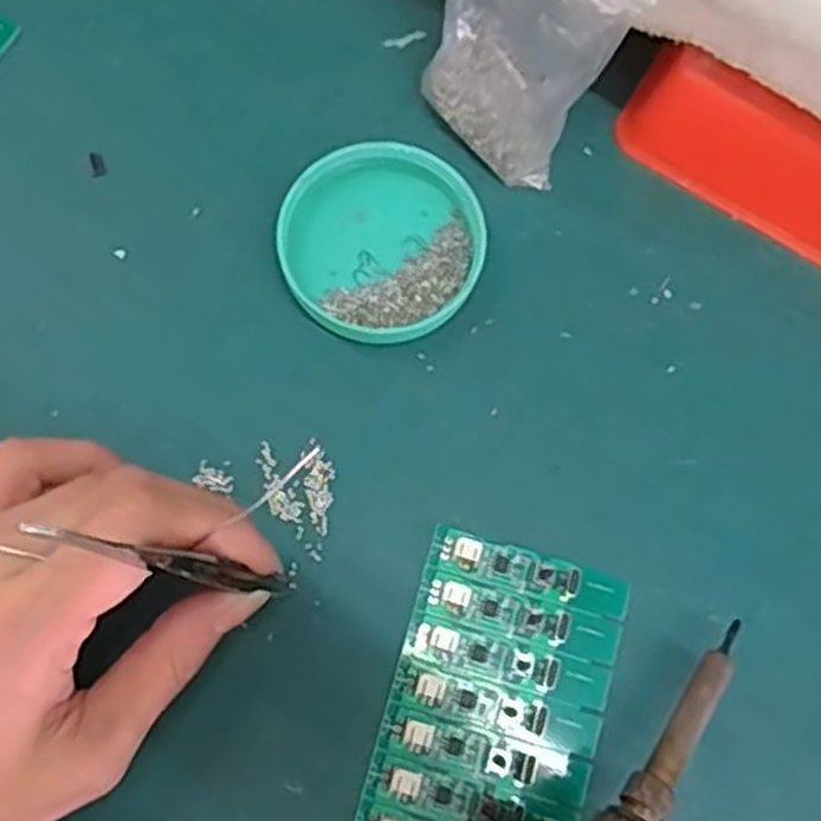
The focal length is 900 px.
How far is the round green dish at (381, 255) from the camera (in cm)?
30.0
